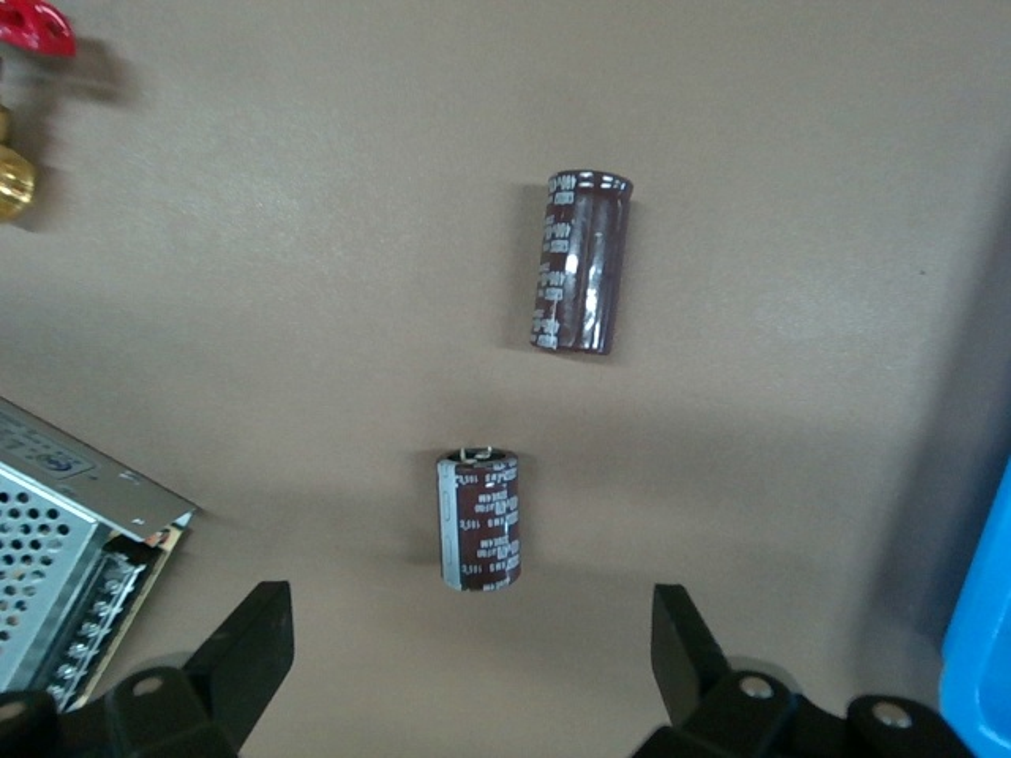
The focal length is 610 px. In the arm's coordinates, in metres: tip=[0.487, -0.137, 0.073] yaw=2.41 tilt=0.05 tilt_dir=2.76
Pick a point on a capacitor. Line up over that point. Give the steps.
Capacitor: pixel (479, 520)
Where the gripper would land: (474, 552)
Gap right in the image ~ 0.002 m
Gap up in the image ~ 0.011 m
Image right, in the arm's axes = (cos(yaw), sin(yaw)) = (cos(2.41), sin(2.41)) = (-0.744, 0.668)
Image up, in the arm's axes = (-sin(yaw), cos(yaw)) = (-0.668, -0.744)
Move = gap right * image right + gap up * image up = 0.002 * (-0.744, 0.668) + 0.011 * (-0.668, -0.744) = (-0.009, -0.007) m
New position = tip + move = (0.487, -0.137) + (-0.009, -0.007) = (0.478, -0.144) m
Distance to move = sqrt((-0.009)**2 + (-0.007)**2) = 0.011 m
Lined up to begin with (within 0.02 m)? 0.011 < 0.02, so yes
